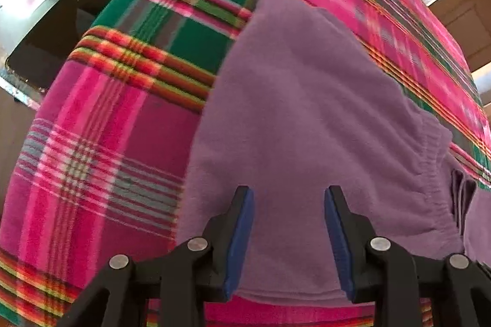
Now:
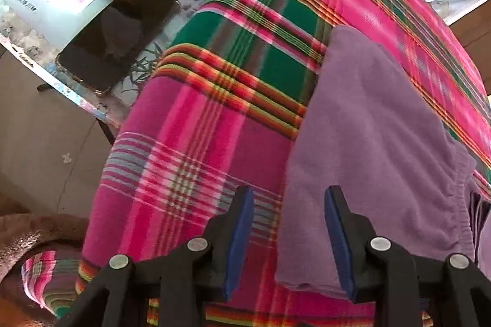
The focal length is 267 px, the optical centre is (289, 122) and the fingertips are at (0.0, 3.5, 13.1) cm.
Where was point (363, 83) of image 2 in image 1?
[288, 45]
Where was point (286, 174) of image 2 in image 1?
[191, 153]
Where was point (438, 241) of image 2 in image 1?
[404, 226]
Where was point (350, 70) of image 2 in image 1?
[272, 32]
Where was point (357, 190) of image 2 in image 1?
[278, 169]
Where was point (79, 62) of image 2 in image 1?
[26, 62]
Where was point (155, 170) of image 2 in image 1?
[52, 154]
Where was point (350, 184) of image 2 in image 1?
[268, 160]
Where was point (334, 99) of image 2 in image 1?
[249, 65]
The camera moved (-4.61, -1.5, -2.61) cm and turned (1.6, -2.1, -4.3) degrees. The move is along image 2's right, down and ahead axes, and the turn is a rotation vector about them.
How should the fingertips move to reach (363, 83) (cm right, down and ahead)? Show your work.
Match in image 1: (288, 45)
Lens distortion: small
With the camera's turn undone = (288, 45) rotated by (-1.6, 2.1, 4.3) degrees = (303, 53)
Parallax in x = 303 - 363 = -60 px
Pixels from centre = 303 - 289 = 14 px
Depth = (focal length * move right - pixels from centre * move ahead) / parallax = (267 * (-4.61) - 14 * (-2.61)) / (-60) = (-1230.87 - (-36.54)) / (-60) = -1194.33 / (-60) = 19.9 cm
Right of the camera: about 5.6 cm
Down from the camera: about -3.1 cm
From the fingertips = (right, down, depth) - fingertips = (5.6, -3.1, 19.9) - (0.0, 3.5, 13.1) = (5.6, -6.6, 6.8) cm
Between the fingers? no
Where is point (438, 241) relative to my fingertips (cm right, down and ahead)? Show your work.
Match in image 1: (404, 226)
Lens distortion: too large to triangulate
Depth: about 18.6 cm
Right of the camera: about 12.8 cm
Down from the camera: about 10.2 cm
From the fingertips = (right, down, depth) - fingertips = (12.8, 10.2, 18.6) - (0.0, 3.5, 13.1) = (12.8, 6.7, 5.5) cm
Between the fingers? no
